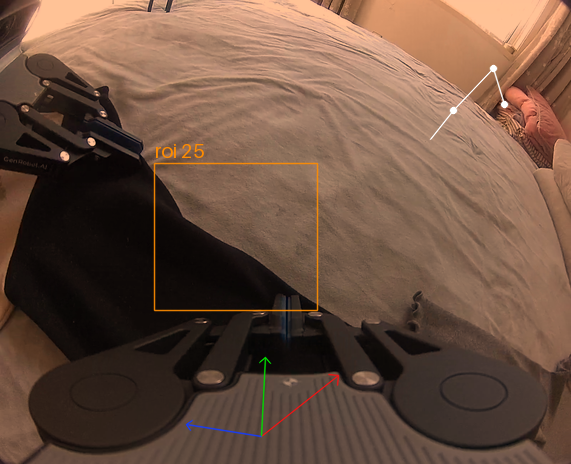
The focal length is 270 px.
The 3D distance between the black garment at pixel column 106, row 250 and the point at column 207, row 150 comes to 12 cm.
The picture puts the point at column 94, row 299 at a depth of 11 cm.
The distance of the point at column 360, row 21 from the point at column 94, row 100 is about 226 cm.
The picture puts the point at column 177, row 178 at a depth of 19 cm.
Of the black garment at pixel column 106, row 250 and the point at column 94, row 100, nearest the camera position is the black garment at pixel column 106, row 250.
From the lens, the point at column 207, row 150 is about 21 cm away.
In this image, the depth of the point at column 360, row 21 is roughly 155 cm.
